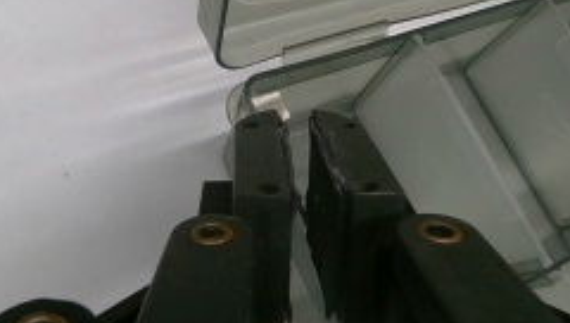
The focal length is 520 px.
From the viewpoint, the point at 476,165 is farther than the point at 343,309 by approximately 41 millimeters.
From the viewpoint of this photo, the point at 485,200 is 127 millimeters away.
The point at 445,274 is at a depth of 66 millimeters.
